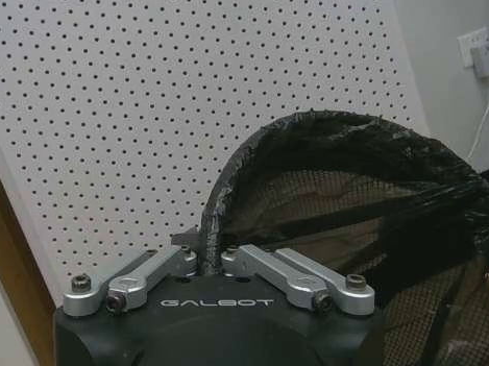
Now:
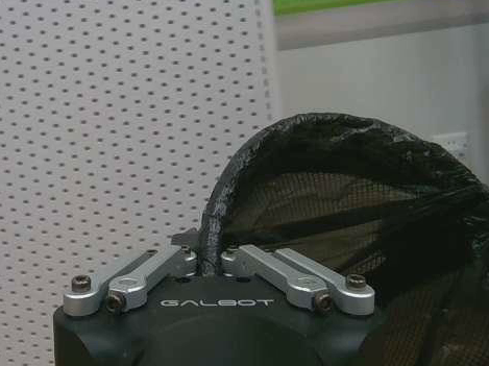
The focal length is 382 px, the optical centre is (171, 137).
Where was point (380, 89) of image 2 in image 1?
[403, 3]
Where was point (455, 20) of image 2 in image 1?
out of view
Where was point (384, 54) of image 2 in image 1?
out of view
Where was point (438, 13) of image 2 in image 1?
out of view
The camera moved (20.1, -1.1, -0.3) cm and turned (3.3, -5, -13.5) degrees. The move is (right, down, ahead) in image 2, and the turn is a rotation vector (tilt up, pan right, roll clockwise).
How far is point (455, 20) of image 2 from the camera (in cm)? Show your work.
Match in image 1: out of view, so can't triangulate
Depth by eye ≈ 81.0 cm
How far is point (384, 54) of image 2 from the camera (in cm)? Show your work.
Match in image 1: out of view, so can't triangulate
Depth by eye ≈ 82.4 cm
